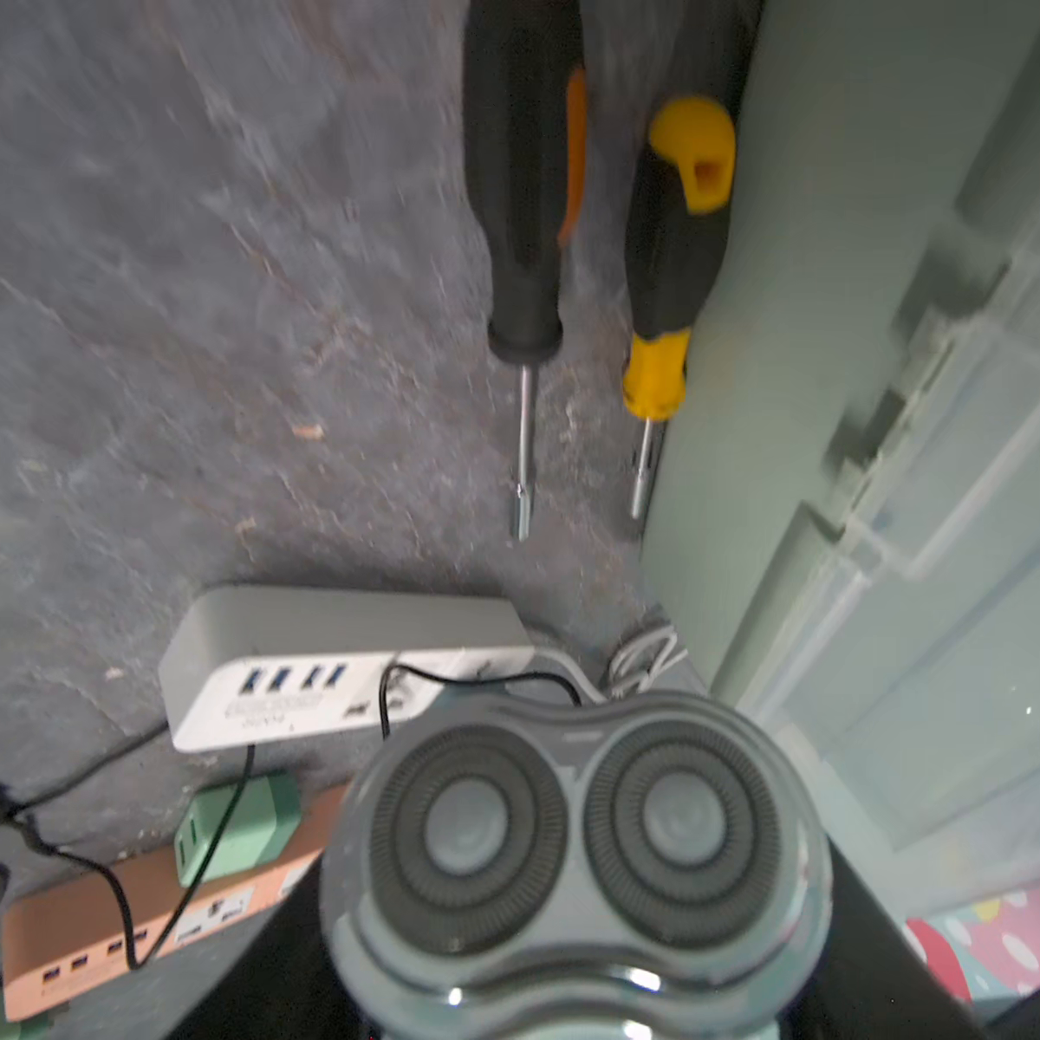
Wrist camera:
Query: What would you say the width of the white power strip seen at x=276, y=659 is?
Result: About 61 millimeters.
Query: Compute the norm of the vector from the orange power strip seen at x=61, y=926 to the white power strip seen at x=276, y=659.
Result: About 185 millimeters.
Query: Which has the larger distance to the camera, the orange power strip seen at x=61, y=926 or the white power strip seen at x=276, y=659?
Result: The orange power strip.
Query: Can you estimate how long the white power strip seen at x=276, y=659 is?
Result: About 155 millimeters.
